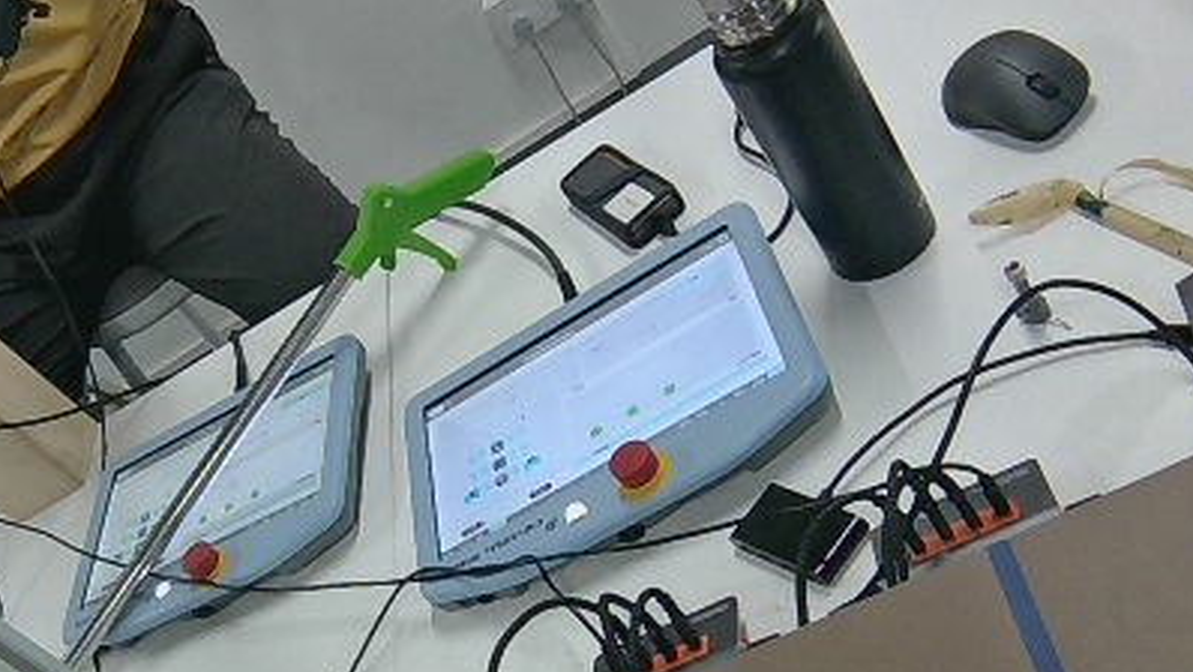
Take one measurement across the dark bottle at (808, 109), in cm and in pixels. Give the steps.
Actual span ≈ 6.7 cm
Opposite edges: (755, 137), (861, 82)
Span in the image = sqrt((861 - 755)^2 + (137 - 82)^2) = 119 px
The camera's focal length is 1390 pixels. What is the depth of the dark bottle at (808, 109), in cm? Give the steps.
Depth = focal length * actual span / span in the image = 1390 * 6.7 / 119 = 78.3 cm
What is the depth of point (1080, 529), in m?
0.575
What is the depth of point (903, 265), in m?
0.877
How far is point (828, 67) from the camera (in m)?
0.789
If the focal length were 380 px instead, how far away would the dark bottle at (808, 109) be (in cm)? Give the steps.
Depth = focal length * actual span / span in the image = 380 * 6.7 / 119 = 21.4 cm
